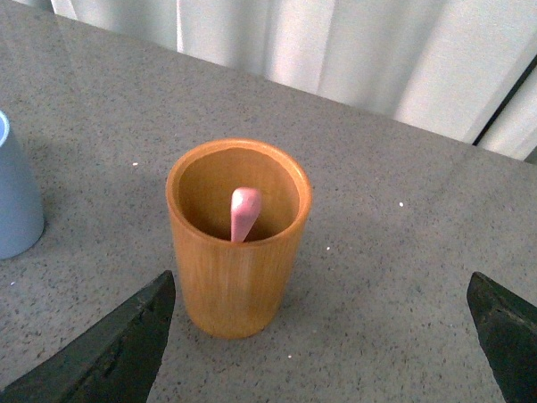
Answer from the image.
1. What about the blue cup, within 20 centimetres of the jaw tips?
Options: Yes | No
No
